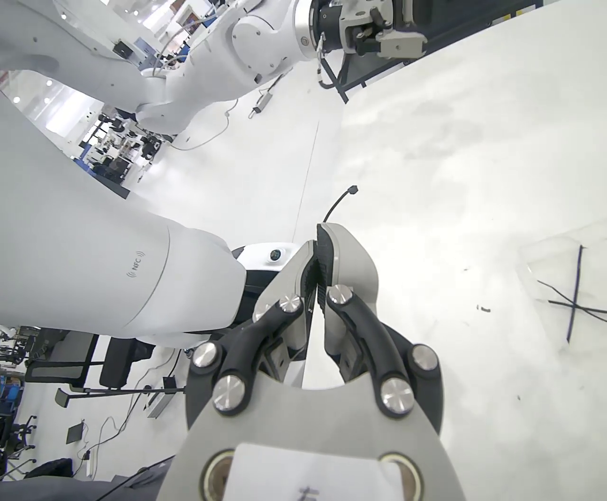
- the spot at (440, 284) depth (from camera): 24.2cm
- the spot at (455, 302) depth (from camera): 22.8cm
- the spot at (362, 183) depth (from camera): 36.2cm
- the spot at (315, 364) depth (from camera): 28.5cm
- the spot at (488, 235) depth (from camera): 23.5cm
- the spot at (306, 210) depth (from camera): 143.8cm
